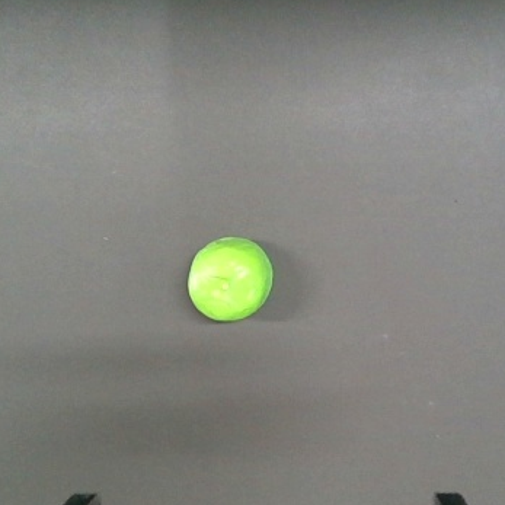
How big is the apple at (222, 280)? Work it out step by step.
True span ≈ 7.6 cm
Edges: (188, 280), (272, 280)
Span in pixels = 272 - 188 = 84 px
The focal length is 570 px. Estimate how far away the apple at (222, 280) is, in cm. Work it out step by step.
Distance from the camera = focal length × true span / span in pixels = 570 × 7.6 / 84 = 51.6 cm
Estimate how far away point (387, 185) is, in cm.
53.3
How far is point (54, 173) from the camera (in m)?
0.539
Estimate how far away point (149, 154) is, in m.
0.532
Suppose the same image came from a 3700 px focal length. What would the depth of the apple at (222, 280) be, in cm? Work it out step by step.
Distance from the camera = focal length × true span / span in pixels = 3700 × 7.6 / 84 = 334.8 cm
